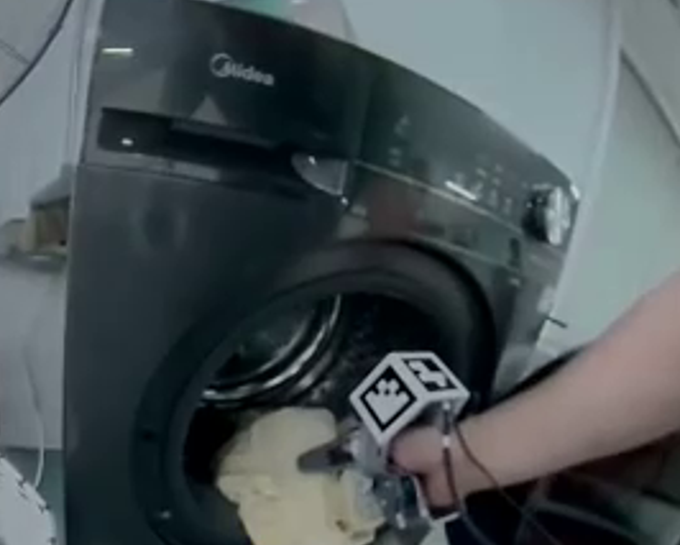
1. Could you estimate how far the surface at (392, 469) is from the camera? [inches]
Looks like 14.1 inches.
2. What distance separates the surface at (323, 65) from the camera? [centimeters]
Looks like 30.5 centimeters.
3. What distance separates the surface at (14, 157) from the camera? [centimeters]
Roughly 69.8 centimeters.
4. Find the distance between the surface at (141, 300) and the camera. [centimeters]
The depth is 26.6 centimeters.
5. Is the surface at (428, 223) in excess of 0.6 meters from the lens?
No
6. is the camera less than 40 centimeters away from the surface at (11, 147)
No
